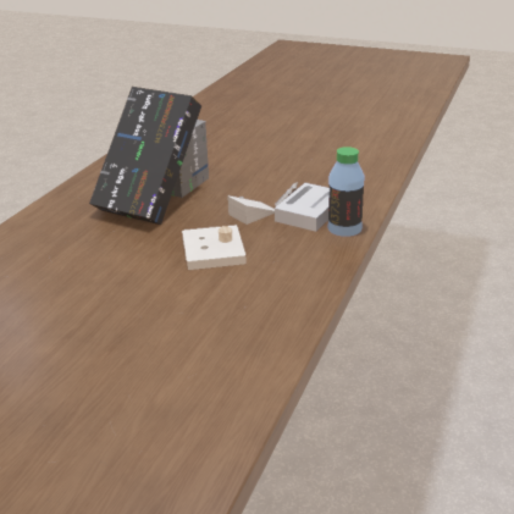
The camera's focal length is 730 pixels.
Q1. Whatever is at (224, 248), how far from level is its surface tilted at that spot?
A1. 1 deg

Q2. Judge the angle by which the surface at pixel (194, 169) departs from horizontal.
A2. 90 deg

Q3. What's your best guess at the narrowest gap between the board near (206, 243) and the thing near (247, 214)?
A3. 3 centimetres

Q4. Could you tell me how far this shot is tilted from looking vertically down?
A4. 60 deg

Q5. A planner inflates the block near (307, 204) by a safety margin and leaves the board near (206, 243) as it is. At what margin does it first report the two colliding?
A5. 7 centimetres

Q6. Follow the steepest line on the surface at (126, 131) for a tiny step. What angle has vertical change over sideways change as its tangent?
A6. 48 deg

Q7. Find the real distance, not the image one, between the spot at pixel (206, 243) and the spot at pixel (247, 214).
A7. 10 centimetres

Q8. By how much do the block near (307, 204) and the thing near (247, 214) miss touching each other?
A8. 1 centimetre

